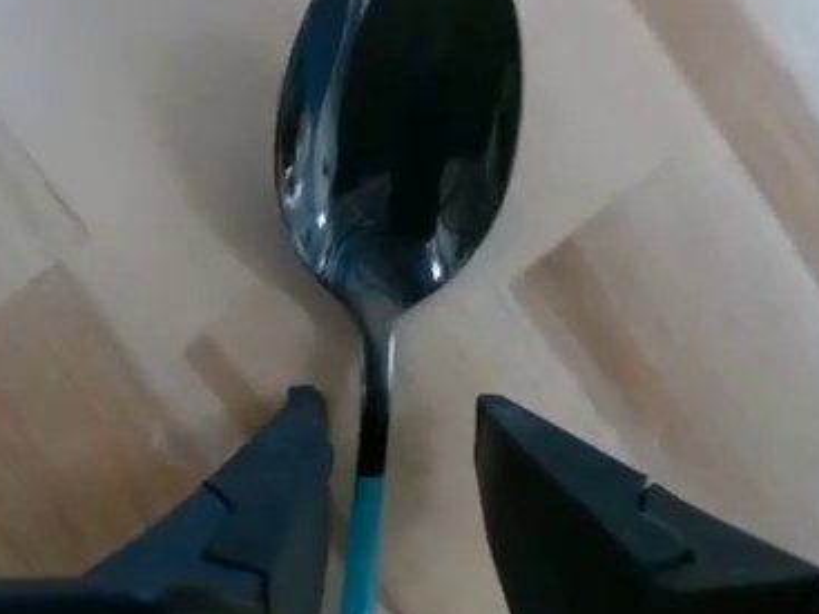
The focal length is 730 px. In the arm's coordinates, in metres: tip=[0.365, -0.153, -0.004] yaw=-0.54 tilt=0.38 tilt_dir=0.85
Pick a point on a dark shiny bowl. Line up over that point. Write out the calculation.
Dark shiny bowl: at (402, 106)
Where the gripper would land: (408, 418)
Offset right in the image: about -0.004 m
Offset up in the image: about 0.043 m
Image right, in the arm's axes = (cos(yaw), sin(yaw)) = (cos(-0.54), sin(-0.54)) = (0.858, -0.514)
Image up, in the arm's axes = (-sin(yaw), cos(yaw)) = (0.514, 0.858)
Move = offset right * image right + offset up * image up = -0.004 * (0.858, -0.514) + 0.043 * (0.514, 0.858) = (0.019, 0.039) m
New position = tip + move = (0.365, -0.153) + (0.019, 0.039) = (0.384, -0.114) m
Distance to move = sqrt(0.019^2 + 0.039^2) = 0.043 m
Lined up to begin with (within 0.02 m)? 0.043 >= 0.02, so no
